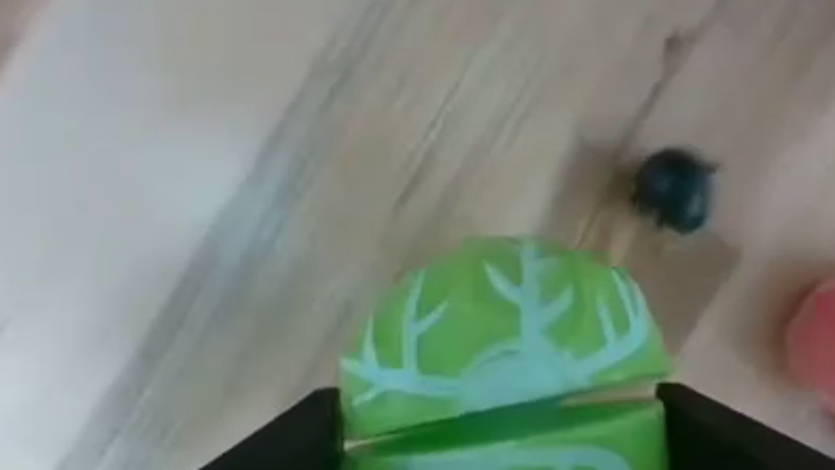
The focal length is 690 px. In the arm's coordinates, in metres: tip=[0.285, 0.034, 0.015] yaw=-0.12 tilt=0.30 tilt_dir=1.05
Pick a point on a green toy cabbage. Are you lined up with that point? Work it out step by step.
Green toy cabbage: pixel (505, 449)
Where the gripper would land: (495, 417)
Error right in the picture ≈ -0.004 m
Error up in the picture ≈ 0.002 m
Picture right, in the arm's axes = (cos(yaw), sin(yaw)) = (cos(-0.12), sin(-0.12)) = (0.993, -0.120)
Picture up, in the arm's axes = (-sin(yaw), cos(yaw)) = (0.120, 0.993)
Move = error right × picture right + error up × picture up = -0.004 × (0.993, -0.120) + 0.002 × (0.120, 0.993) = (-0.004, 0.002) m
New position = tip + move = (0.285, 0.034) + (-0.004, 0.002) = (0.281, 0.036) m
Distance to move = √((-0.004)² + 0.002²) = 0.004 m
Lined up (within 0.02 m)? 0.004 < 0.02, so yes
